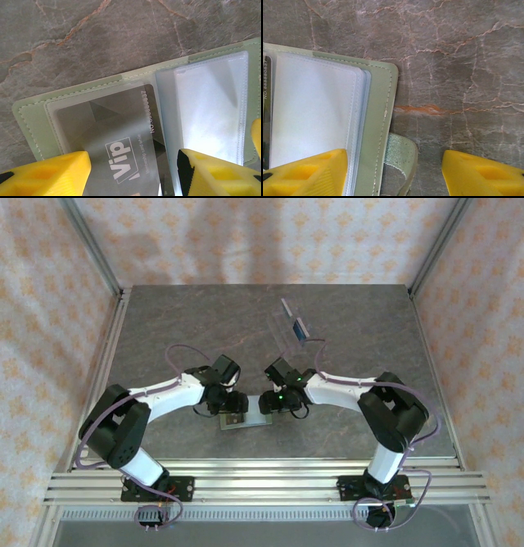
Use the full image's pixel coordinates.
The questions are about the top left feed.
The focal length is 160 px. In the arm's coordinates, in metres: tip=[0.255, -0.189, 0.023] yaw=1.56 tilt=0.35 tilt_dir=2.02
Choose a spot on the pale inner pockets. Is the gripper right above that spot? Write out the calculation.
Pale inner pockets: at (212, 110)
Going straight down, the gripper lands at: (128, 152)
Error right in the image ≈ 0.057 m
Error up in the image ≈ 0.022 m
Image right, in the arm's axes = (cos(yaw), sin(yaw)) = (cos(1.56), sin(1.56)) = (0.011, 1.000)
Image up, in the arm's axes = (-sin(yaw), cos(yaw)) = (-1.000, 0.011)
Move = error right * image right + error up * image up = 0.057 * (0.011, 1.000) + 0.022 * (-1.000, 0.011) = (-0.021, 0.057) m
New position = tip + move = (0.255, -0.189) + (-0.021, 0.057) = (0.234, -0.132) m
Distance to move = sqrt((-0.021)^2 + 0.057^2) = 0.061 m
Lined up (within 0.02 m)? 0.061 >= 0.02, so no
